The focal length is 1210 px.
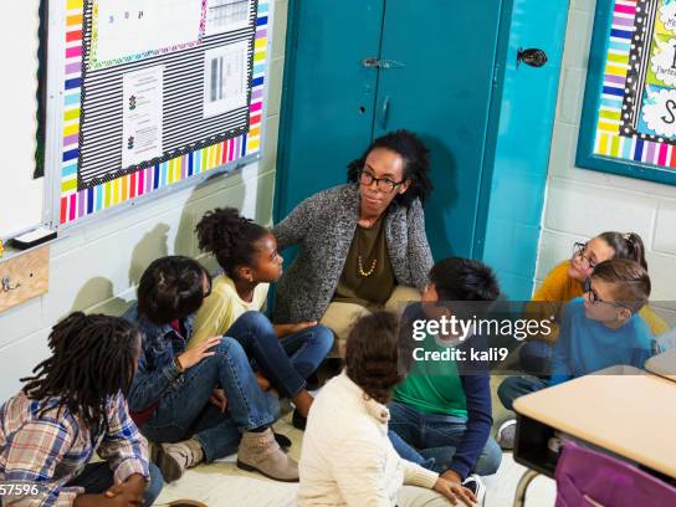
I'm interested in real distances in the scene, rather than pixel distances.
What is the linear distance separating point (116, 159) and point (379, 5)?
3.71 ft

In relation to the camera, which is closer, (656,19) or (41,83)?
(41,83)

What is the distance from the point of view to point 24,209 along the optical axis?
306 cm

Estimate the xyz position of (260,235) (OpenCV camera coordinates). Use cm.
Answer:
(-23, -5, 354)

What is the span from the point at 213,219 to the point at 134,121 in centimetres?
39

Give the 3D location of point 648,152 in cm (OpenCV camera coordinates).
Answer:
(108, -35, 423)

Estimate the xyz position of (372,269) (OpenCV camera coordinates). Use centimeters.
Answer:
(11, 5, 389)

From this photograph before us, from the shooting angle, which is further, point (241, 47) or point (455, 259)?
point (241, 47)

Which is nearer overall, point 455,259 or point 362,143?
point 455,259

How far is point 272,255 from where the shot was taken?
11.6ft

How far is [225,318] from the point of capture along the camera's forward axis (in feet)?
11.5

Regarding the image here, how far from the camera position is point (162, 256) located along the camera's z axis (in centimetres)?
372

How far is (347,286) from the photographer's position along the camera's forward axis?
155 inches

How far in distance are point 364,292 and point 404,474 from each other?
120cm

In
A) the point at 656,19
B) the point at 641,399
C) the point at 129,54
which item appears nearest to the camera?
the point at 641,399

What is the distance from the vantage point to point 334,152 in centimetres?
420

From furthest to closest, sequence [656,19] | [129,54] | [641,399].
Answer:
[656,19], [129,54], [641,399]

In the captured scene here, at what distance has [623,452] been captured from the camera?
2.52 m

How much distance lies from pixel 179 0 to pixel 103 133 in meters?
0.48

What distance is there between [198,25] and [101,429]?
1.37 metres

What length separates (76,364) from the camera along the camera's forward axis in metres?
2.73

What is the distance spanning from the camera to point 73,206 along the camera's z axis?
3.24 meters

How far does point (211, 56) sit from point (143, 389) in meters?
1.09
